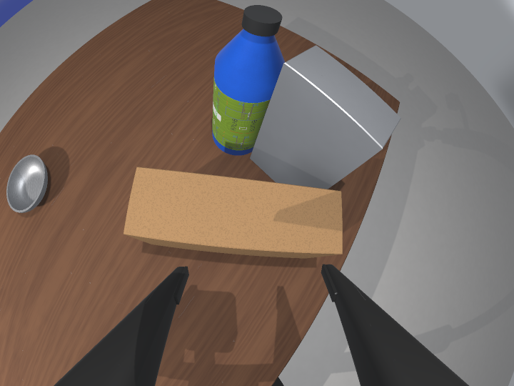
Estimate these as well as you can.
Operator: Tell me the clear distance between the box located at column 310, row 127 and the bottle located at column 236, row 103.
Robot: 0.4 cm
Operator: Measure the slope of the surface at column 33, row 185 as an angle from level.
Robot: 0°
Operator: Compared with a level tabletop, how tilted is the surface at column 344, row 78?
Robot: 0°
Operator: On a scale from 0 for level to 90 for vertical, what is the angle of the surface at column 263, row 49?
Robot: 60°
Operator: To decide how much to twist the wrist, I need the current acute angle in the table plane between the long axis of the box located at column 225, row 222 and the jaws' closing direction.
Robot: 5°
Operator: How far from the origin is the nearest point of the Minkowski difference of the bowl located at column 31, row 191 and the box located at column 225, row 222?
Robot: 16.7 cm
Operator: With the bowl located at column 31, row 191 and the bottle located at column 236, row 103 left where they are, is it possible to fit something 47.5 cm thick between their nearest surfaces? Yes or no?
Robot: no
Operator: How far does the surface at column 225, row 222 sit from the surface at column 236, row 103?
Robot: 10.9 cm
